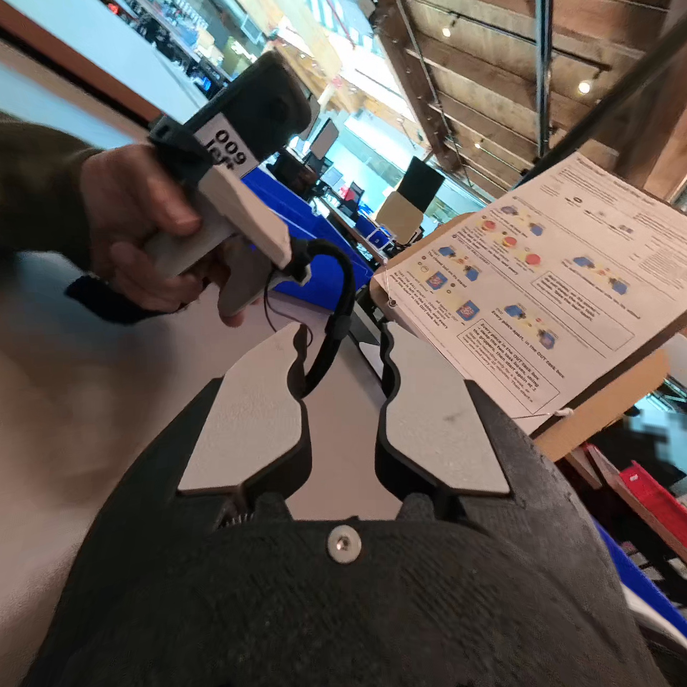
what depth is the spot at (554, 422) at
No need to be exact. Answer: About 0.33 metres
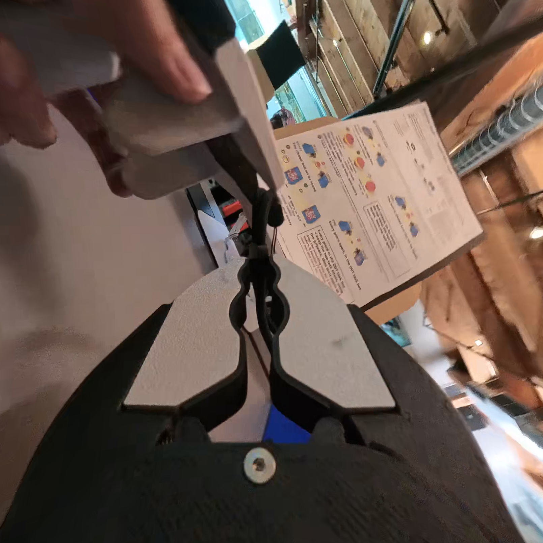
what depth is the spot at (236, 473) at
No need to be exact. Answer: About 0.05 metres
